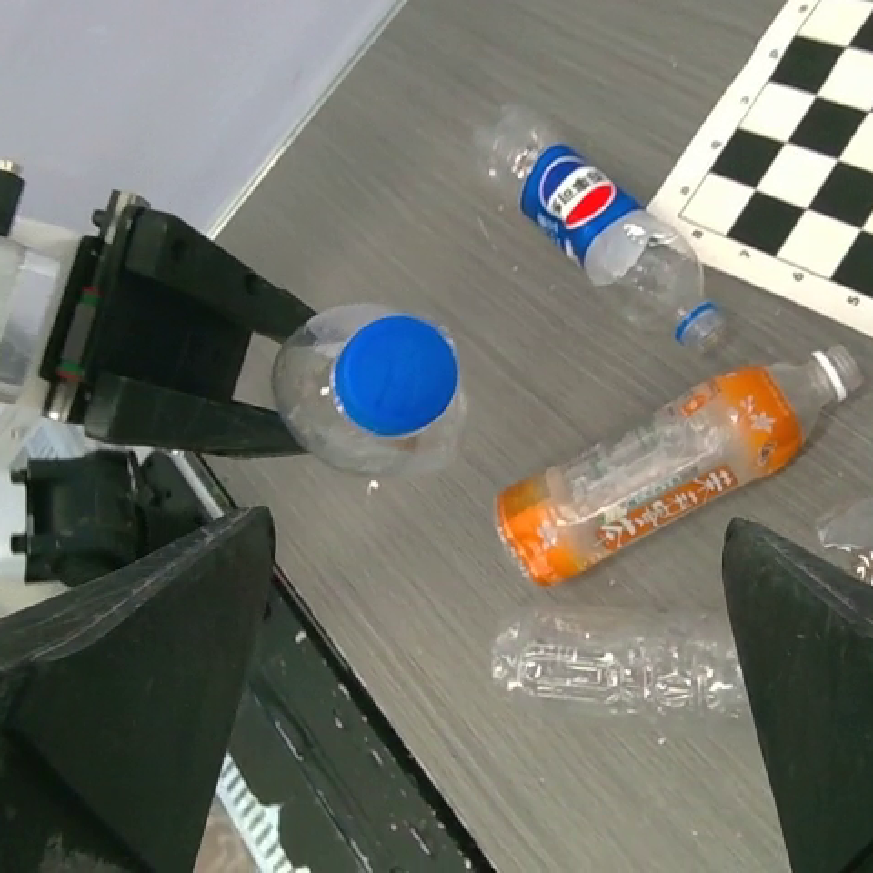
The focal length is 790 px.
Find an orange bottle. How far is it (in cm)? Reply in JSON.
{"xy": [726, 435], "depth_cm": 41.6}
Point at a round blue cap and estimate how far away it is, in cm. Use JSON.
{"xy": [393, 371], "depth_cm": 19.9}
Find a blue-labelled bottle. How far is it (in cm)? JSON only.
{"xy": [635, 255], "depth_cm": 47.6}
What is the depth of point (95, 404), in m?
0.251
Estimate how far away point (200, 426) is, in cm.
27.8
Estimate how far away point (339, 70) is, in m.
0.724
